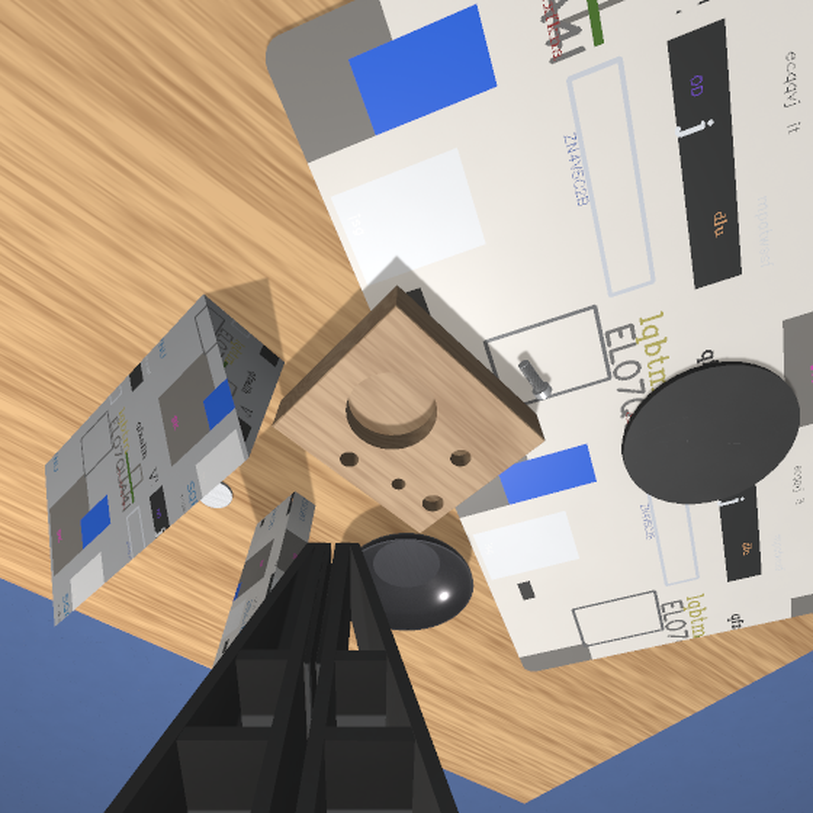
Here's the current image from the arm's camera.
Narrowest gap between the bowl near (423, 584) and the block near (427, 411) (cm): 1.1
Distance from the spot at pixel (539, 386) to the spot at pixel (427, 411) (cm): 5.7
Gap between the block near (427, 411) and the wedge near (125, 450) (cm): 1.2
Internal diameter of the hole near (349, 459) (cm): 1.0
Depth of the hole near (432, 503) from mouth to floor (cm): 0.8
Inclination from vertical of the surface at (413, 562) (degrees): 90
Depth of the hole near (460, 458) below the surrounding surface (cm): 0.9
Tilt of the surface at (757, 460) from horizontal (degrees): 0
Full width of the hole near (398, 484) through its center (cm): 0.7
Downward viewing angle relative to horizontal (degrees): 58
